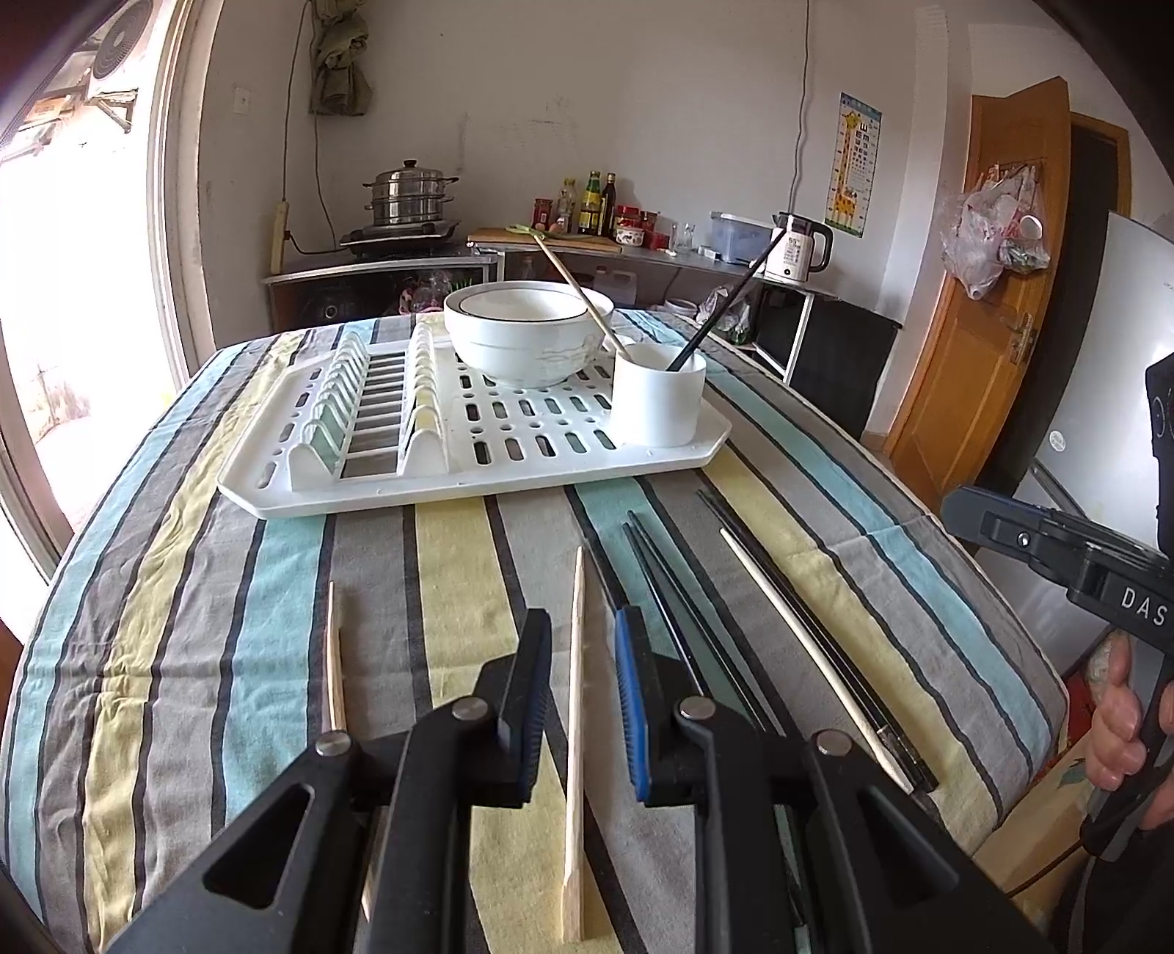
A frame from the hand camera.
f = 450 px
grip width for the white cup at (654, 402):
6.4 cm
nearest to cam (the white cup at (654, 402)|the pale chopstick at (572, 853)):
the pale chopstick
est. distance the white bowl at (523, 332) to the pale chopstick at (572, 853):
33.0 cm
